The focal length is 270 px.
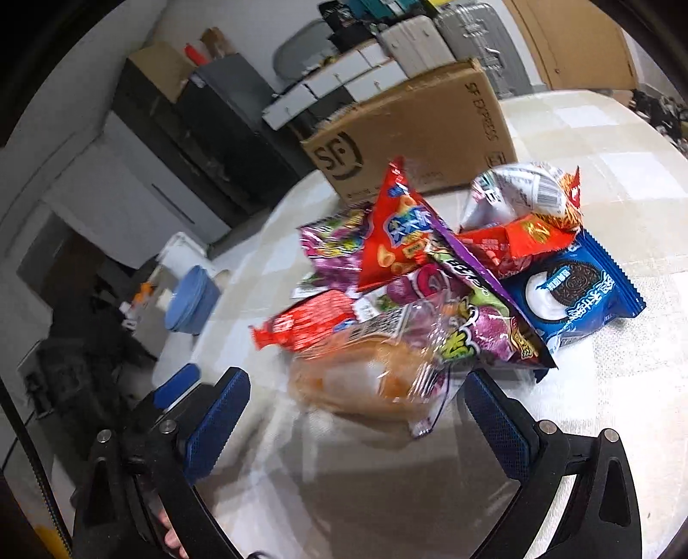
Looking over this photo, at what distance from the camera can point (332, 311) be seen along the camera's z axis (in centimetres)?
19.0

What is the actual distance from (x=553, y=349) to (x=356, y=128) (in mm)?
250

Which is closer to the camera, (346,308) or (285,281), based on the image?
(346,308)

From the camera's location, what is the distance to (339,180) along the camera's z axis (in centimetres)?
29.5

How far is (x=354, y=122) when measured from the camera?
21.9 cm

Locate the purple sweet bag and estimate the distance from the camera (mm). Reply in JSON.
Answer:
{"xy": [486, 331], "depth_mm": 108}

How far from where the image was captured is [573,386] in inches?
3.97

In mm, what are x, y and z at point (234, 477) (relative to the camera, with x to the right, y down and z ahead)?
(-116, 171, 190)

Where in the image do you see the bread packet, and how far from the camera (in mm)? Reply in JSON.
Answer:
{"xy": [366, 379], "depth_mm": 114}

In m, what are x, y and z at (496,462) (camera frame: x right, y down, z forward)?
(0.074, 0.087, 0.105)

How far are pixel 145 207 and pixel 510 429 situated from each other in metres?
3.965

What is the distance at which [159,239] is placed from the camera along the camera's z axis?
2.763m

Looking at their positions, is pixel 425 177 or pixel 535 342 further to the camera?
pixel 425 177

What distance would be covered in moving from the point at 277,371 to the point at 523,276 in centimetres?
22.6

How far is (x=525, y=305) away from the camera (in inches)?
4.70

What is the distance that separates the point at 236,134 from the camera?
5.675 feet

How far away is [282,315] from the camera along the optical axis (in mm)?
188

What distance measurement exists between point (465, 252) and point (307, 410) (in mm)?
163

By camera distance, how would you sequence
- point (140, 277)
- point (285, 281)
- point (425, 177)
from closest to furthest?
point (425, 177), point (285, 281), point (140, 277)
